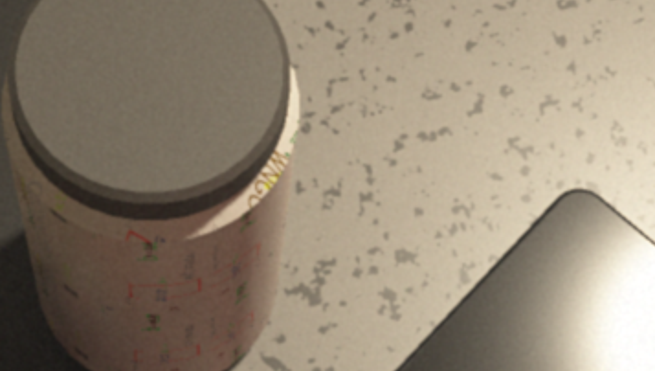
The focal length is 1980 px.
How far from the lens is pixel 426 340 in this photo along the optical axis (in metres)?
0.594

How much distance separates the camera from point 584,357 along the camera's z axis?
59.5 centimetres

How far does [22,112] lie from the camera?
18.17 inches

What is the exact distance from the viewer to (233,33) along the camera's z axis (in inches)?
18.60

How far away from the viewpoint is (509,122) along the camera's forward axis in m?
0.632

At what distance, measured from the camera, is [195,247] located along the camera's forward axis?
48.0 centimetres

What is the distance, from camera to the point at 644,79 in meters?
0.641

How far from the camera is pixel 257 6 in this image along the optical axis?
476 mm

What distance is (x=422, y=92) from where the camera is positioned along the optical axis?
634 millimetres
